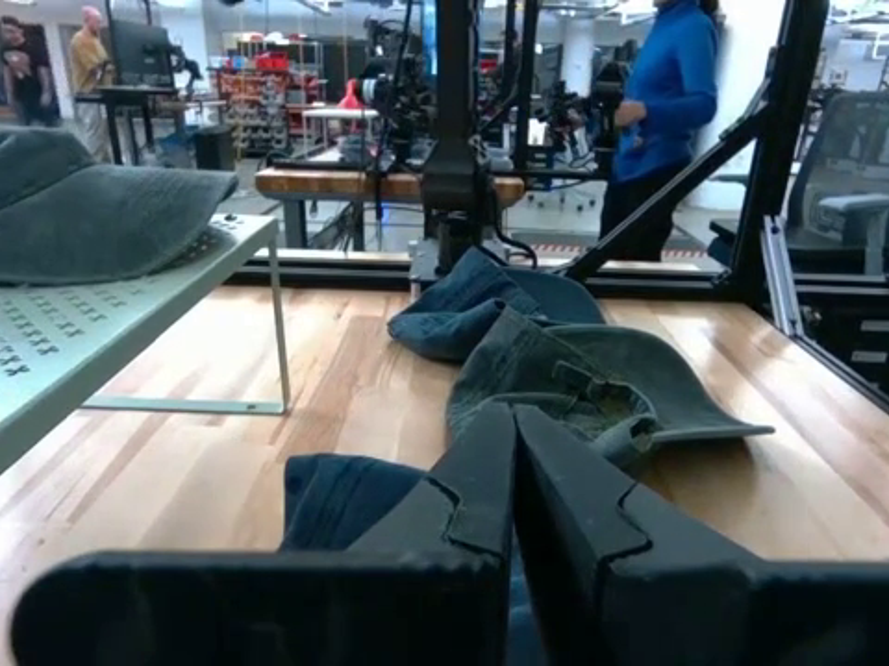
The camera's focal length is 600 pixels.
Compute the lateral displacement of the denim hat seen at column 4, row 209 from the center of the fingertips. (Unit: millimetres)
240 to the left

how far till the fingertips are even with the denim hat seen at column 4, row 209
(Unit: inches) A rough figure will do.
8

